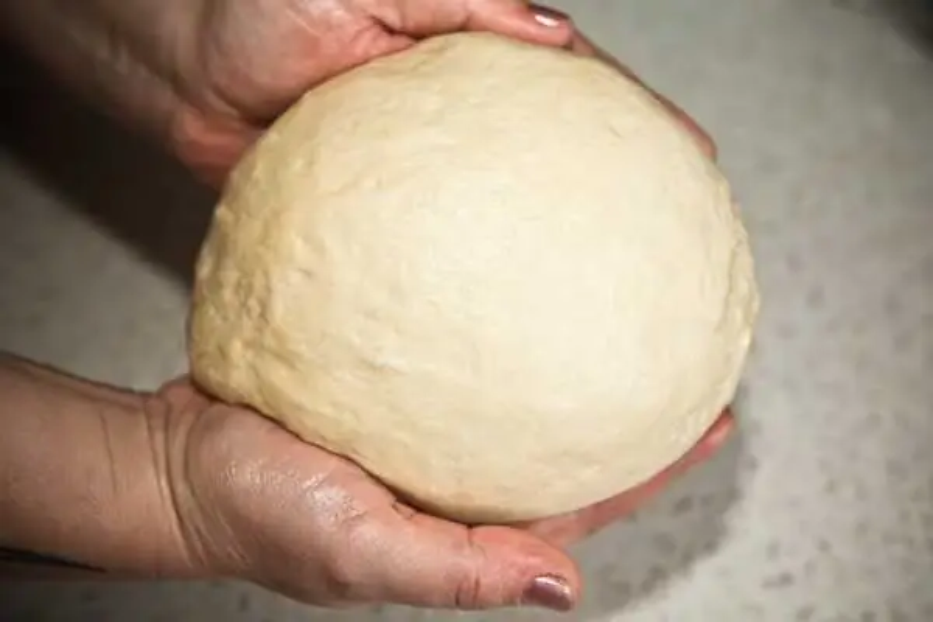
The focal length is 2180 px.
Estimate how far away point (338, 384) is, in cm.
66.9
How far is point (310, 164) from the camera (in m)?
0.675
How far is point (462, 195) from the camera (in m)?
0.662
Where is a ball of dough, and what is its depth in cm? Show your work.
Position in the image: (479, 277)
Edges: (204, 249), (754, 310)
Apparent span = √((754 − 204)² + (310 − 249)²) = 553 px
Physical span ≈ 17.0 cm
Distance = focal length × physical span / apparent span = 2180 × 17.0 / 553 = 67.0 cm
